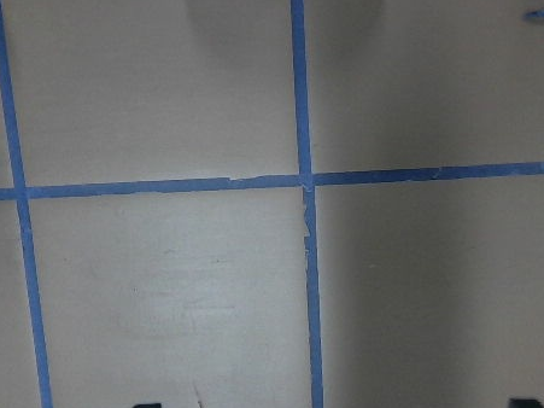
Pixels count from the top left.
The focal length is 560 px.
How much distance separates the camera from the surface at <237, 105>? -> 45.0 cm.
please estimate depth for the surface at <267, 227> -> 46.2 cm.
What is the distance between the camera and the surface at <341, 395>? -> 47.9 cm.
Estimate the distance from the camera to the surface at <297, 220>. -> 45.9 cm.
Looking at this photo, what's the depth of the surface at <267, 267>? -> 46.8 cm.
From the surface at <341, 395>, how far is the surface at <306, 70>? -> 27.5 cm.
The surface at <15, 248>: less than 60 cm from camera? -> Yep.
